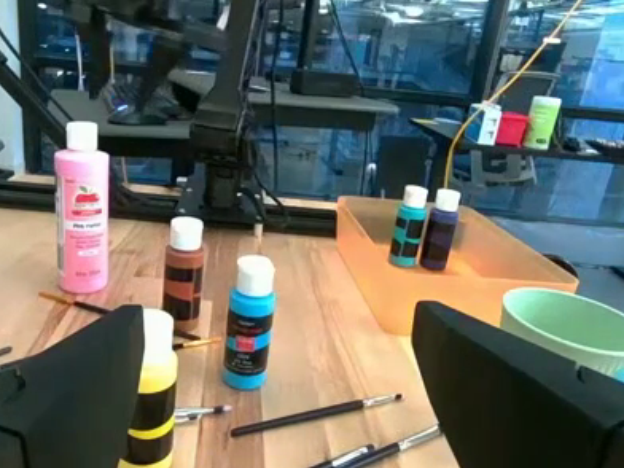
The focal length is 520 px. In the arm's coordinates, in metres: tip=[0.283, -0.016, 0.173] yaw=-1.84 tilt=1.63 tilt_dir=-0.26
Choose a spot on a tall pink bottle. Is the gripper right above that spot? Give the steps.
Tall pink bottle: pixel (81, 161)
Going straight down, the gripper lands: below the image
Error right in the image: about -0.149 m
Error up in the image: about 0.364 m
Image right, in the arm's axes = (cos(yaw), sin(yaw)) = (cos(-1.84), sin(-1.84)) = (-0.266, -0.964)
Image up, in the arm's axes = (-sin(yaw), cos(yaw)) = (0.964, -0.266)
Move = error right * image right + error up * image up = -0.149 * (-0.266, -0.964) + 0.364 * (0.964, -0.266) = (0.391, 0.047) m
Target = tip + move = (0.283, -0.016) + (0.391, 0.047) = (0.674, 0.031) m
Length of the move = sqrt(0.391^2 + 0.047^2) = 0.394 m
Lined up (within 0.02 m)? 0.394 >= 0.02, so no
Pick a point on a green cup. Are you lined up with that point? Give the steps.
Green cup: pixel (556, 319)
Going straight down, the gripper lands: below the image
Error right in the image: about 0.217 m
Error up in the image: about 0.219 m
Image right, in the arm's axes = (cos(yaw), sin(yaw)) = (cos(-1.84), sin(-1.84)) = (-0.266, -0.964)
Image up, in the arm's axes = (-sin(yaw), cos(yaw)) = (0.964, -0.266)
Move = error right * image right + error up * image up = 0.217 * (-0.266, -0.964) + 0.219 * (0.964, -0.266) = (0.153, -0.267) m
Target = tip + move = (0.283, -0.016) + (0.153, -0.267) = (0.436, -0.283) m
Length of the move = sqrt(0.153^2 + (-0.267)^2) = 0.308 m
Lined up (within 0.02 m)? 0.308 >= 0.02, so no
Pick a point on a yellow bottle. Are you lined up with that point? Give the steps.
Yellow bottle: pixel (145, 462)
Going straight down, the gripper lands: below the image
Error right in the image: about -0.048 m
Error up in the image: about 0.145 m
Image right, in the arm's axes = (cos(yaw), sin(yaw)) = (cos(-1.84), sin(-1.84)) = (-0.266, -0.964)
Image up, in the arm's axes = (-sin(yaw), cos(yaw)) = (0.964, -0.266)
Move = error right * image right + error up * image up = -0.048 * (-0.266, -0.964) + 0.145 * (0.964, -0.266) = (0.153, 0.008) m
Target = tip + move = (0.283, -0.016) + (0.153, 0.008) = (0.436, -0.008) m
Length of the move = sqrt(0.153^2 + 0.008^2) = 0.153 m
Lined up (within 0.02 m)? 0.153 >= 0.02, so no
